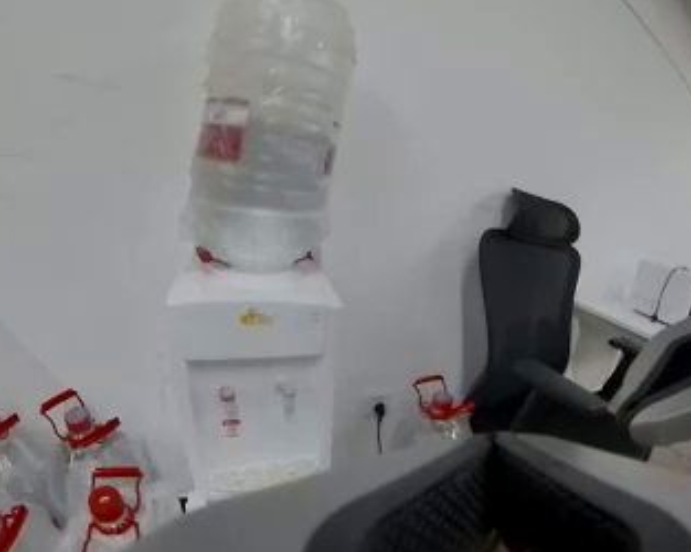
Which is at a greater distance from the camera, pixel (x=391, y=67) or pixel (x=228, y=91)? Reply in plain English.

Pixel (x=391, y=67) is deeper.

Which is at a greater distance from the camera, pixel (x=204, y=224) or pixel (x=235, y=73)? Reply in plain English.

Pixel (x=204, y=224) is deeper.

Which is at a greater distance from the camera, pixel (x=195, y=243) or pixel (x=367, y=283)? Reply in plain English.

Pixel (x=367, y=283) is deeper.

In this picture, how far from the camera is pixel (x=455, y=107)? Reply in plain English.

Depth: 87.1 centimeters.

How far do you reckon pixel (x=235, y=73) is from pixel (x=455, y=107)? Reply in plain English.

Best guess: 62.9 centimeters.

